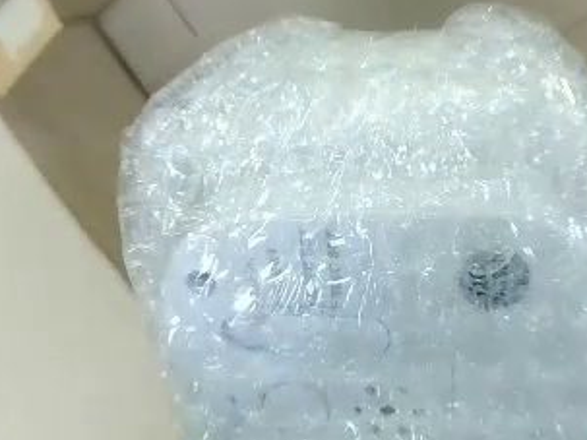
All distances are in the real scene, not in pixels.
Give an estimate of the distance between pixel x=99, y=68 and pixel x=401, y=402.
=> 23.4 centimeters
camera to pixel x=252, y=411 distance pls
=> 11.2 centimeters
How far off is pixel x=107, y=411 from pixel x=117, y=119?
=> 11.9 centimeters
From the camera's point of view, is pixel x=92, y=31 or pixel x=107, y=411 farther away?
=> pixel x=92, y=31
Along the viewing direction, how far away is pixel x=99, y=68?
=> 29.5 centimeters
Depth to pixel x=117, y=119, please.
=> 28.8 centimeters
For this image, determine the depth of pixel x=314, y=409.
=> 11.0 centimeters
